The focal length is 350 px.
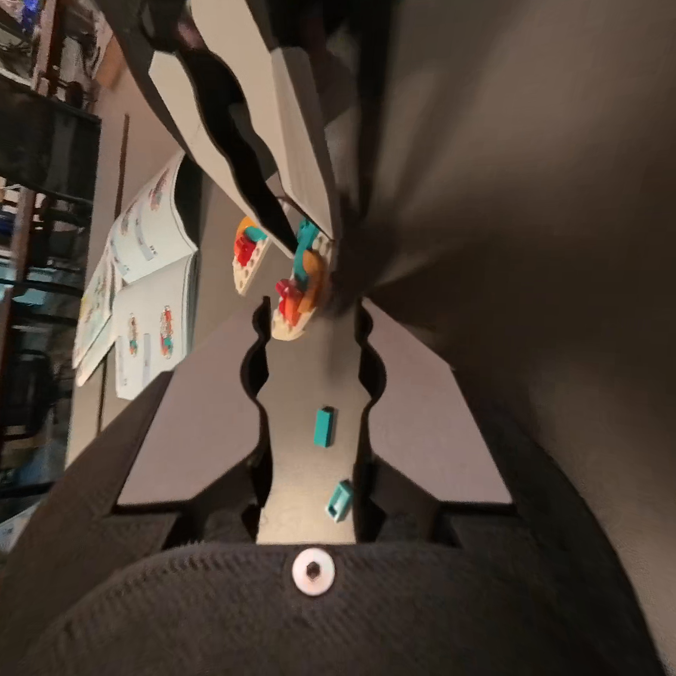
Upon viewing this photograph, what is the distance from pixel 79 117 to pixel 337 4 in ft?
7.31

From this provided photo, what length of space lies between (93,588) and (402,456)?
5.6 centimetres

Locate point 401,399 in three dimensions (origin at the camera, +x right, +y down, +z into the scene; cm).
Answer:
(1.5, 1.5, 8.7)

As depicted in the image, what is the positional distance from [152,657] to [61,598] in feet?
0.06

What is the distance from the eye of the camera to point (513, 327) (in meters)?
0.11

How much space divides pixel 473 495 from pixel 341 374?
0.10 m

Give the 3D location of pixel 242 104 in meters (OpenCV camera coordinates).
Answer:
(-0.046, -0.110, 0.160)

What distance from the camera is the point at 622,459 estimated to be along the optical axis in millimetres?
94

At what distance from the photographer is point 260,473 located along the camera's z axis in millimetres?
74

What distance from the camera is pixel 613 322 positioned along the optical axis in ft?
0.32

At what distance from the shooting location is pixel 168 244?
290 mm

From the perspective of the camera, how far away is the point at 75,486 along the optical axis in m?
0.06

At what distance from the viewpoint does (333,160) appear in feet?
0.59

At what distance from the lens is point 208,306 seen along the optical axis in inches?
9.94

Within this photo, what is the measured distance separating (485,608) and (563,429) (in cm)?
7.1

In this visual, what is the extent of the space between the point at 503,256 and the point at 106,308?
46.1cm

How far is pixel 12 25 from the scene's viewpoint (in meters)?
4.07

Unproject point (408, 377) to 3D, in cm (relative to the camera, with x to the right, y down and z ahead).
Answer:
(1.8, 1.0, 9.4)
